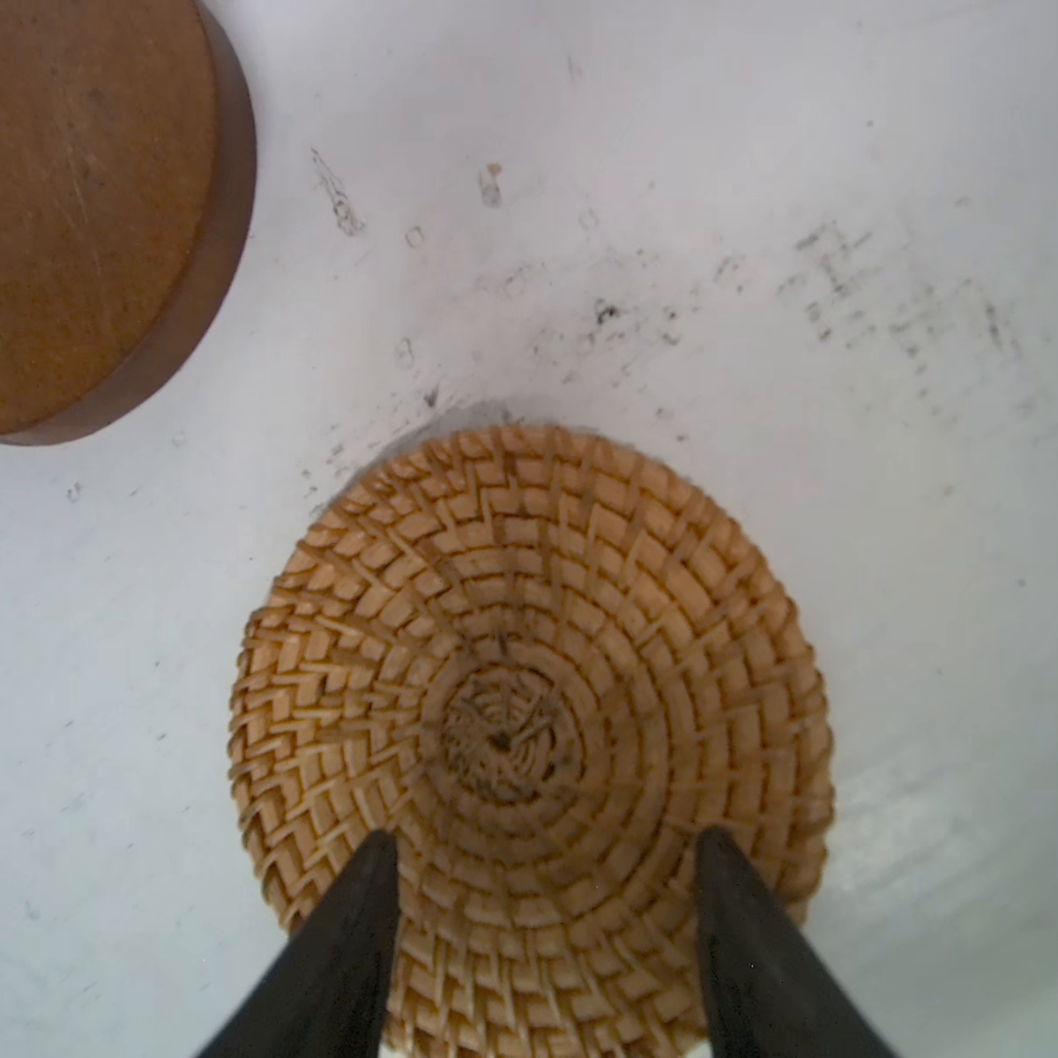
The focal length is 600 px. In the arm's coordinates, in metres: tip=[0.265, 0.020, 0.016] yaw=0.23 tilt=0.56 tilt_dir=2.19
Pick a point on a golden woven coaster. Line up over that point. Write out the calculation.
Golden woven coaster: at (527, 677)
Spot straight below the gripper: (548, 840)
Offset right in the image ≈ -0.003 m
Offset up in the image ≈ 0.025 m
Image right, in the arm's axes = (cos(yaw), sin(yaw)) = (cos(0.23), sin(0.23)) = (0.974, 0.228)
Image up, in the arm's axes = (-sin(yaw), cos(yaw)) = (-0.228, 0.974)
Move = offset right × image right + offset up × image up = -0.003 × (0.974, 0.228) + 0.025 × (-0.228, 0.974) = (-0.009, 0.024) m
Goal = tip + move = (0.265, 0.020) + (-0.009, 0.024) = (0.256, 0.044) m
Length of the move = √((-0.009)² + 0.024²) = 0.026 m
Lined up before moving (within 0.02 m)? 0.026 ≥ 0.02, so no
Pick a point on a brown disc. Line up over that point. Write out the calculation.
Brown disc: at (33, 167)
Spot straight below the gripper: (548, 840)
Offset right in the image ≈ -0.106 m
Offset up in the image ≈ 0.121 m
Image right, in the arm's axes = (cos(yaw), sin(yaw)) = (cos(0.23), sin(0.23)) = (0.974, 0.228)
Image up, in the arm's axes = (-sin(yaw), cos(yaw)) = (-0.228, 0.974)
Move = offset right × image right + offset up × image up = -0.106 × (0.974, 0.228) + 0.121 × (-0.228, 0.974) = (-0.131, 0.094) m
Goal = tip + move = (0.265, 0.020) + (-0.131, 0.094) = (0.134, 0.114) m
Length of the move = √((-0.131)² + 0.094²) = 0.161 m
Lined up before moving (within 0.02 m)? 0.161 ≥ 0.02, so no
